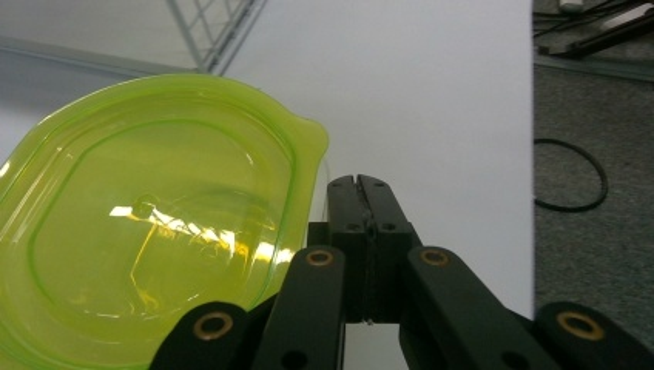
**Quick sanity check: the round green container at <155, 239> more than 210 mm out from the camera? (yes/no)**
No.

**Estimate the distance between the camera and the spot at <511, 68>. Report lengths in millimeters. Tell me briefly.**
About 203 mm.

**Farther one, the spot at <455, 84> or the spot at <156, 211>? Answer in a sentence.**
It's the spot at <455, 84>.

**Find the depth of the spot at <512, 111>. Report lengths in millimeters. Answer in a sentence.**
The depth is 188 mm.

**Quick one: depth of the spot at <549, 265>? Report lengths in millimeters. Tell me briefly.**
840 mm, roughly.

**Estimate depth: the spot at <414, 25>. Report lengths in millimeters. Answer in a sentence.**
I'd say 225 mm.

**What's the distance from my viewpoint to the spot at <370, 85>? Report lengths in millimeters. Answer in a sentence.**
The spot at <370, 85> sits about 202 mm away.

